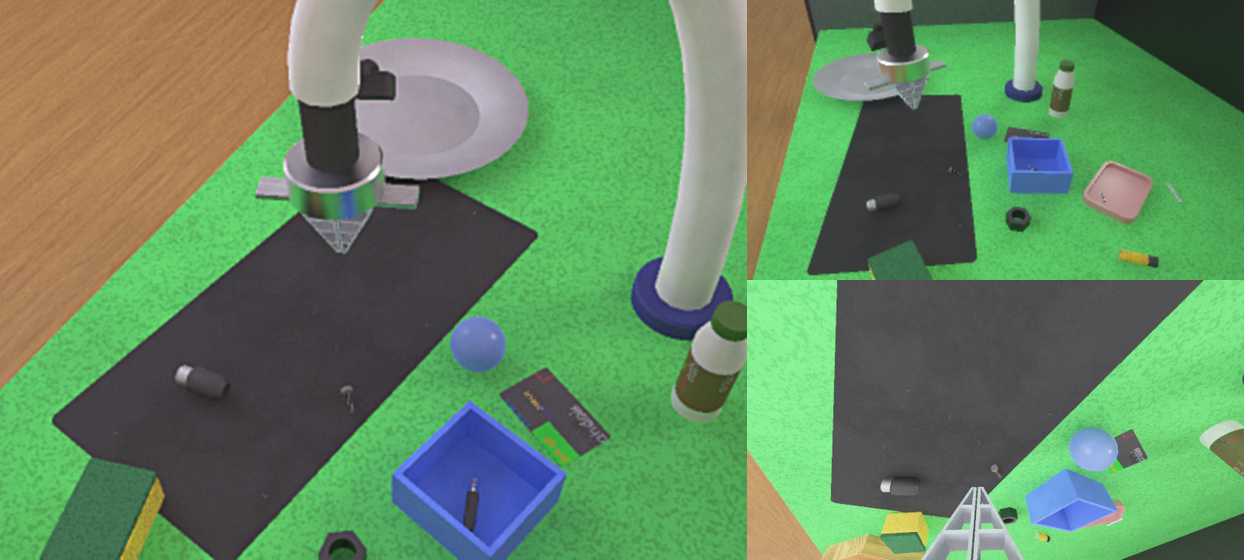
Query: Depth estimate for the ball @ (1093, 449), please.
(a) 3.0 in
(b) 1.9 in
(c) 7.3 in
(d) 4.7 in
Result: (c)
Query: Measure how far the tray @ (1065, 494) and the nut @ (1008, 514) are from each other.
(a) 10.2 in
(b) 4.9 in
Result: (b)
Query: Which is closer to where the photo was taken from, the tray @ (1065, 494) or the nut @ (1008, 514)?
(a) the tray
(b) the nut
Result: (a)
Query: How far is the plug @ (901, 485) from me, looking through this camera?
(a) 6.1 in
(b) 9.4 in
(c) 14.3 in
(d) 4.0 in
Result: (b)
